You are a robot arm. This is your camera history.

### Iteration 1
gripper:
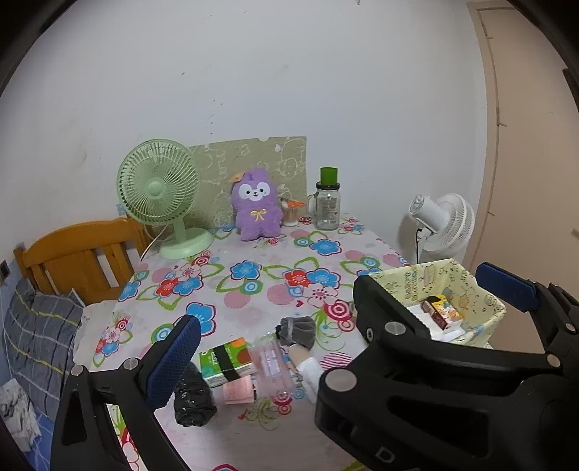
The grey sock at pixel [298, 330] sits 30 centimeters from the camera.

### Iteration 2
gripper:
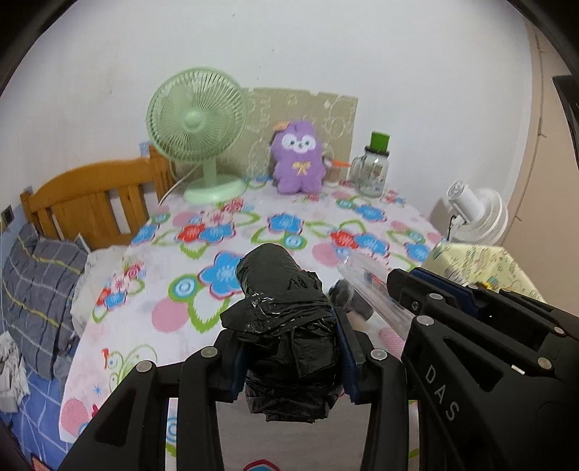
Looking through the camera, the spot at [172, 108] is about 32 centimeters away.
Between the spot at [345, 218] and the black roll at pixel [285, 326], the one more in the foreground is the black roll at pixel [285, 326].
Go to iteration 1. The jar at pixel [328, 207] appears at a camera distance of 64 centimeters.
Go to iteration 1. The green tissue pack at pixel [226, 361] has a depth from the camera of 26 centimeters.
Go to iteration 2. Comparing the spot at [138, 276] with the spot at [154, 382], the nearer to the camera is the spot at [154, 382].
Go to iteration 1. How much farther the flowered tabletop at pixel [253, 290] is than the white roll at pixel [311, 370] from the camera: 18 centimeters.
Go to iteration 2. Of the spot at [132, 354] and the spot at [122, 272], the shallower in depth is the spot at [132, 354].
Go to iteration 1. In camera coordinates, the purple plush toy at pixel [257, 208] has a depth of 61 centimeters.
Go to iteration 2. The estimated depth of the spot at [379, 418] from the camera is 4 centimeters.
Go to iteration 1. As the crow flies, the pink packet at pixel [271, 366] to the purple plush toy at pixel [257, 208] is 44 centimeters.
